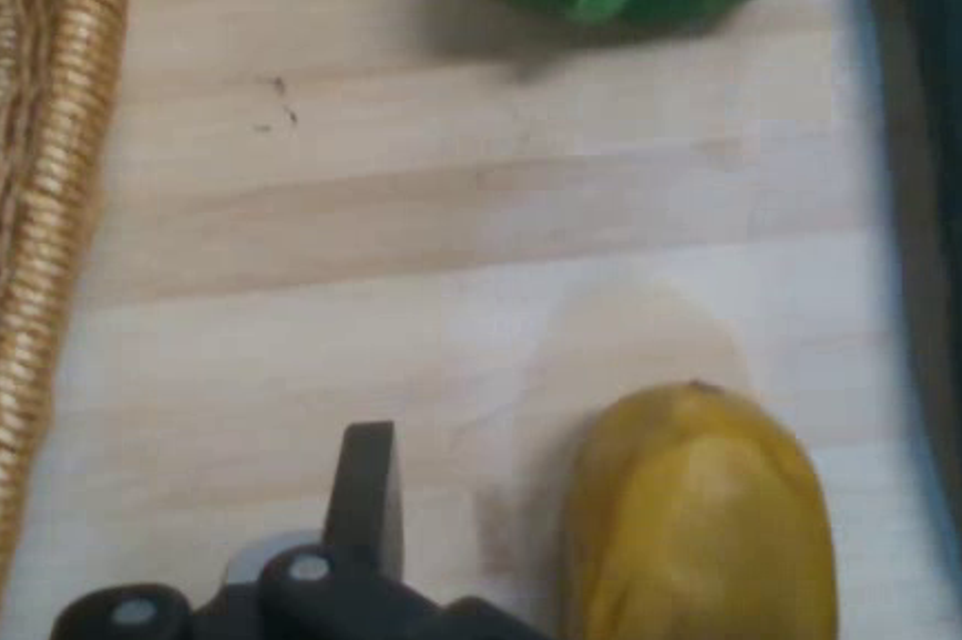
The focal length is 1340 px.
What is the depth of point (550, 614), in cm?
30.0
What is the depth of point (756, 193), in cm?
31.1
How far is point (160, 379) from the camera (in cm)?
31.2
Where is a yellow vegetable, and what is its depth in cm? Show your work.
Position in the image: (699, 552)
Edge pixels: (566, 540), (826, 511)
Span in pixels = √((826 − 566)² + (540 − 511)²) = 262 px
Actual span ≈ 5.0 cm
Distance = focal length × actual span / span in pixels = 1340 × 5.0 / 262 = 25.6 cm
